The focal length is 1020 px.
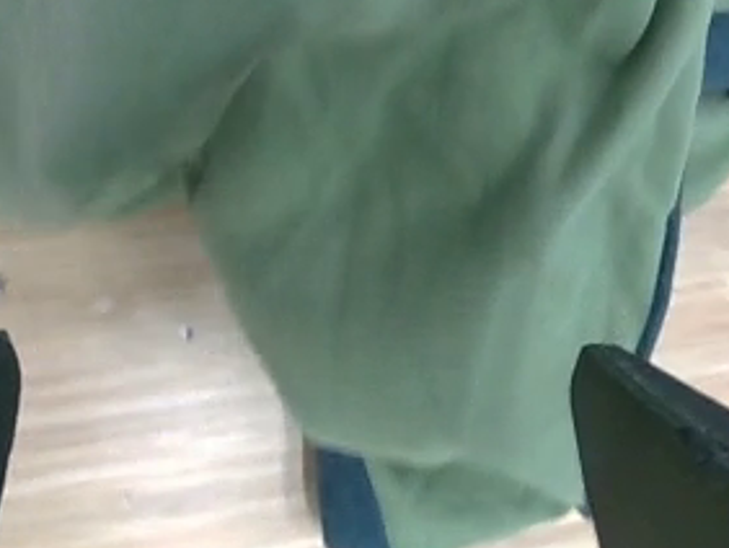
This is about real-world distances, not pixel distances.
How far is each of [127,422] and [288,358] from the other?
0.227ft

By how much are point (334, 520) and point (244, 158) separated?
108 mm

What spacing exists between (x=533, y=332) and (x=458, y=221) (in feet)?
0.081

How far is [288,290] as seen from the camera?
18.5 centimetres

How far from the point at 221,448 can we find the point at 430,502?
5.2 cm

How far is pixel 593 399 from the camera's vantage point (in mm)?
142

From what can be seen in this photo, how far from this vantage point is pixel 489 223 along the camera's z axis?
17.0cm

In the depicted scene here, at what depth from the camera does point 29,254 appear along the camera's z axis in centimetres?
22.9

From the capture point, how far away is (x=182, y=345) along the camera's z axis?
9.52 inches

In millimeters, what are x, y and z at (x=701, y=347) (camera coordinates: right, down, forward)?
(91, 20, 280)

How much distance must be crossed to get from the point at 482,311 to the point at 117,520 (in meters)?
0.119

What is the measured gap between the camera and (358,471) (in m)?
0.240

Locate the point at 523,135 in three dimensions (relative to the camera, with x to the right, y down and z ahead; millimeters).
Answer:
(26, -22, 165)

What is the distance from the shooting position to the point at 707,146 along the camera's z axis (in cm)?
24.4

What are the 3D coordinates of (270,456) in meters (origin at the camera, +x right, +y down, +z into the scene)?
(-0.024, 0.045, 0.253)

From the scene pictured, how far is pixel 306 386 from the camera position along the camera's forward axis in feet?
0.630

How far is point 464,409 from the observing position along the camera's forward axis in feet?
0.609

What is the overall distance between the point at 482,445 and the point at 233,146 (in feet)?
0.240
